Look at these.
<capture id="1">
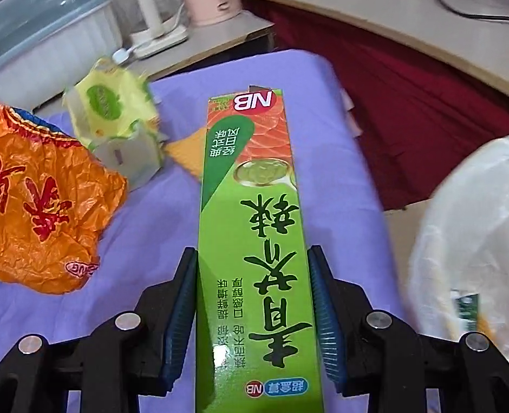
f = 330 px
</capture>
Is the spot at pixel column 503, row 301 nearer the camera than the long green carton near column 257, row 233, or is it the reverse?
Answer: long green carton near column 257, row 233
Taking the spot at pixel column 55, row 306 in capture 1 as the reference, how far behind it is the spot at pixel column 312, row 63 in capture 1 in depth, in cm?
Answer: 19.0
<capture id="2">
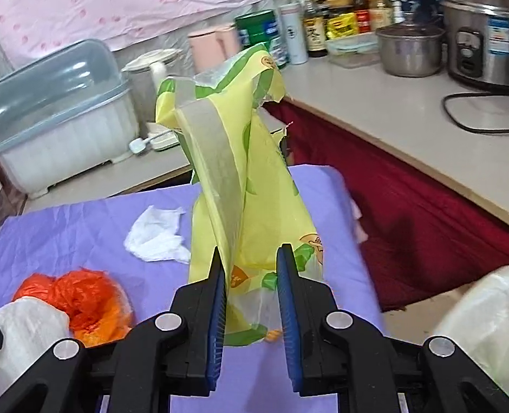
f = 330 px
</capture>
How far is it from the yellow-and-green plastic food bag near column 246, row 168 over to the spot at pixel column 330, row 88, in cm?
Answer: 69.5
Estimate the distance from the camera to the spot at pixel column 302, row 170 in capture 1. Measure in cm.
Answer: 31.5
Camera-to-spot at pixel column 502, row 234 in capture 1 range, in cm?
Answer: 30.0
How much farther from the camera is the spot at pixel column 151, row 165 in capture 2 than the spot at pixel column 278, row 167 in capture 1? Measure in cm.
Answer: 62.1
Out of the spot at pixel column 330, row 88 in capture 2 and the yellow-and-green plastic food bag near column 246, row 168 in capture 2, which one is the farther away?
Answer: spot at pixel column 330, row 88 in capture 2
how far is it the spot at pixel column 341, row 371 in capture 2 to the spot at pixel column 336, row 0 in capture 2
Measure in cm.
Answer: 118.6
